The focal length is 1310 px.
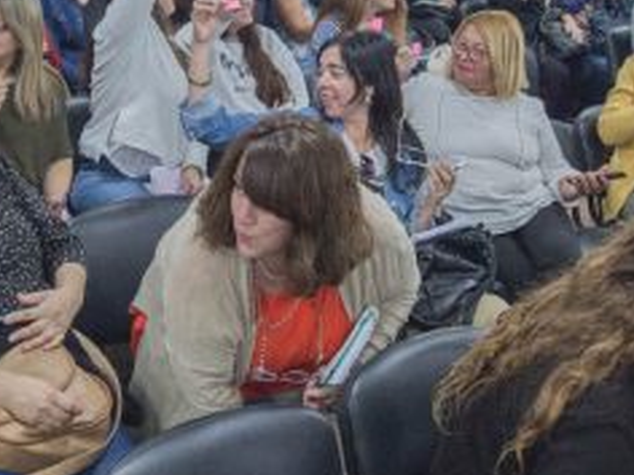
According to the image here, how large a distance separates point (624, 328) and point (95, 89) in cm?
261

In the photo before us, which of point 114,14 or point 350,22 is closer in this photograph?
point 114,14

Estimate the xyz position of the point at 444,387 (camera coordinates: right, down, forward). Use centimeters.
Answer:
(21, 25, 223)

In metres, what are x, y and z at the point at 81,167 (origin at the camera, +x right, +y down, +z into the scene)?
(-0.79, -0.23, 4.34)

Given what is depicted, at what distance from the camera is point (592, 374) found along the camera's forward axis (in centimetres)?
202

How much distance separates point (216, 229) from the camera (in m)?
2.71

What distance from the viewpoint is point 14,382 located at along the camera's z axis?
2473 millimetres

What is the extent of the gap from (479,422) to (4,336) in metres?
1.03

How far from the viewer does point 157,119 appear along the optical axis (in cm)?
422

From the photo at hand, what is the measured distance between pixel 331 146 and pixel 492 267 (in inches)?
42.7

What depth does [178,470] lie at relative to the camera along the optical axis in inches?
85.4

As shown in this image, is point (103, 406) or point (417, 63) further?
point (417, 63)

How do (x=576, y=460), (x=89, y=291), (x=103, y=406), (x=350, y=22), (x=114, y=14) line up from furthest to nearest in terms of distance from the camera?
1. (x=350, y=22)
2. (x=114, y=14)
3. (x=89, y=291)
4. (x=103, y=406)
5. (x=576, y=460)

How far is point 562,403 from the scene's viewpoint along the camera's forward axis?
200 cm

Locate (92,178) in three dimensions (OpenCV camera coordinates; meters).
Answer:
(-0.73, -0.19, 4.22)

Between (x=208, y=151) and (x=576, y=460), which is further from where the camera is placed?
(x=208, y=151)

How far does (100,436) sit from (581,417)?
1.00 m

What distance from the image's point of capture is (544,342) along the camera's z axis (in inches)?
82.5

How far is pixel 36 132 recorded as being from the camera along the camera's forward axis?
381 cm

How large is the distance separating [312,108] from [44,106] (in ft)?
3.83

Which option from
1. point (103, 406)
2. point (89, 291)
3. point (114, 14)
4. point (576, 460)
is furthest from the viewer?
point (114, 14)

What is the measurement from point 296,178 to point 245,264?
0.24m

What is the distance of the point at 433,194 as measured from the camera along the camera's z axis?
3969 millimetres
